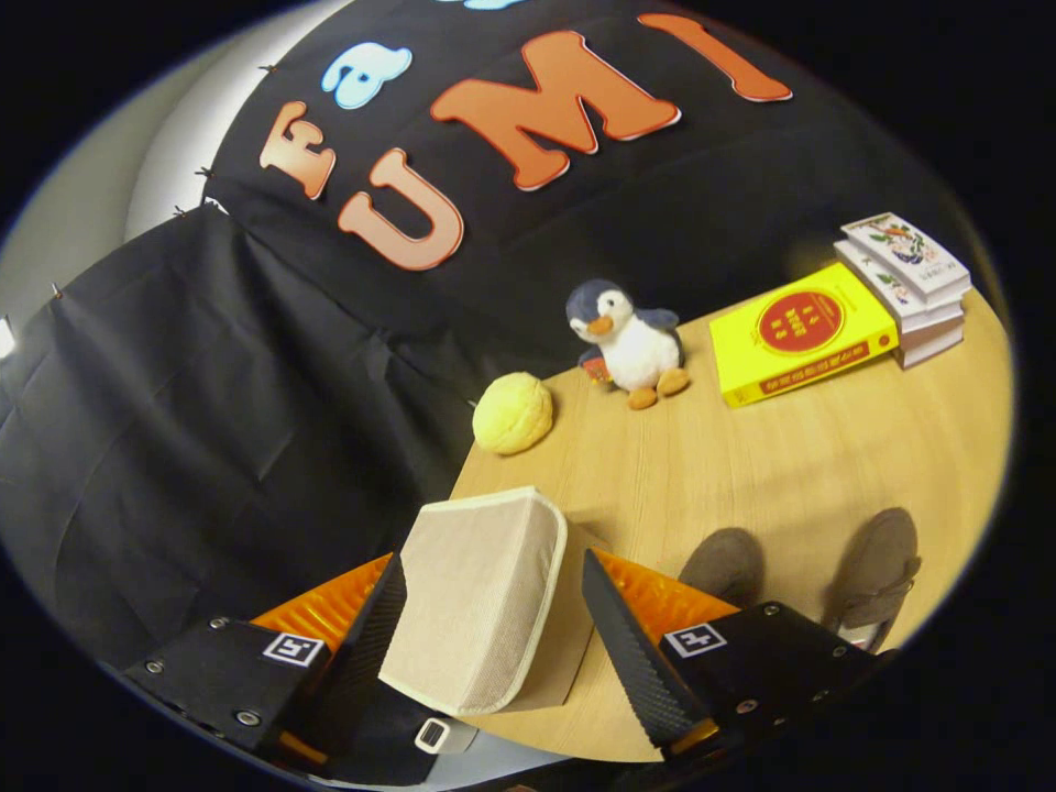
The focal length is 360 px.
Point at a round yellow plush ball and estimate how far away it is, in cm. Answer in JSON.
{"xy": [513, 411], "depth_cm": 64.0}
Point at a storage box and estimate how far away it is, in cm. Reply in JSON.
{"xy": [481, 601], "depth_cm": 26.4}
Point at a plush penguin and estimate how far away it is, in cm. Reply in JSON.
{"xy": [630, 339], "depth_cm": 51.0}
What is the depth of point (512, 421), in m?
0.641
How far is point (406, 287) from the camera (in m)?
0.930
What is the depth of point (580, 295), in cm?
51.2
